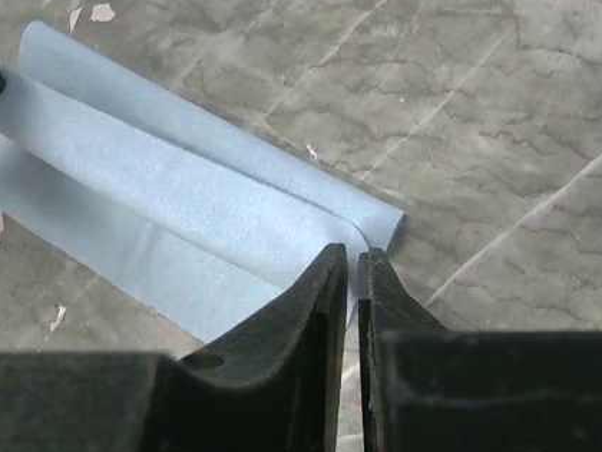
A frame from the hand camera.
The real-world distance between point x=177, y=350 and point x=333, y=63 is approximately 103 mm.
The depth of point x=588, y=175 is 144 mm.
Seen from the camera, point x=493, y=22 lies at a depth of 149 mm.
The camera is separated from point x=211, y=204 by 175 mm.
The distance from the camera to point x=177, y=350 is 189 mm.
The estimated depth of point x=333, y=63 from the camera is 165 mm.
